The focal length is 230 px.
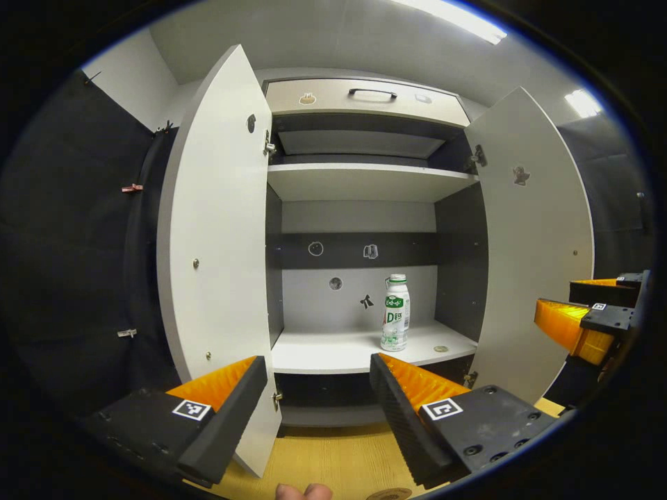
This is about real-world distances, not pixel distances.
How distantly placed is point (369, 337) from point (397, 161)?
644 millimetres

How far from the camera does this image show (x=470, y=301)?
0.494 meters

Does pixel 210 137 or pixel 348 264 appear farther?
pixel 348 264

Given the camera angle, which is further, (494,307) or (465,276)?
(465,276)

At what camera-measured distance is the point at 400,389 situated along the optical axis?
93 mm

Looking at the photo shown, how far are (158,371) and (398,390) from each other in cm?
115.9

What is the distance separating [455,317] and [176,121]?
64.29 inches

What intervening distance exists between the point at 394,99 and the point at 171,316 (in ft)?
2.087

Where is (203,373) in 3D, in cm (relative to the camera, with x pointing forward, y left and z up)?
(14.9, 11.8, -13.1)

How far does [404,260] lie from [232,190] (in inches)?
23.39

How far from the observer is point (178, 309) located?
136 millimetres

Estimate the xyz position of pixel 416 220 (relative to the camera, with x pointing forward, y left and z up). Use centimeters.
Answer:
(71.9, -28.5, 11.5)

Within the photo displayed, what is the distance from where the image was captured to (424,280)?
710mm

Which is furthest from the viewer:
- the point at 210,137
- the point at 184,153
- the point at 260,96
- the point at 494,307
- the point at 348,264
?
the point at 348,264

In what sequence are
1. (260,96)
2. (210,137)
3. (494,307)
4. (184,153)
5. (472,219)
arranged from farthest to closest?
(472,219) → (494,307) → (260,96) → (210,137) → (184,153)

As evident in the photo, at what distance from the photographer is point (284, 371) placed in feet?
1.232

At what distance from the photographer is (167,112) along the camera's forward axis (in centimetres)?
77.4

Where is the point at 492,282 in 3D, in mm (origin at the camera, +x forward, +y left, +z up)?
(397, -356, -79)

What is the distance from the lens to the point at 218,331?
0.645 feet

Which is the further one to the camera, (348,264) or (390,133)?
(348,264)

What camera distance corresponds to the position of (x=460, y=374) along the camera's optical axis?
1.444 ft

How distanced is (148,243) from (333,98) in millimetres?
939

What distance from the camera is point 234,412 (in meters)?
0.074
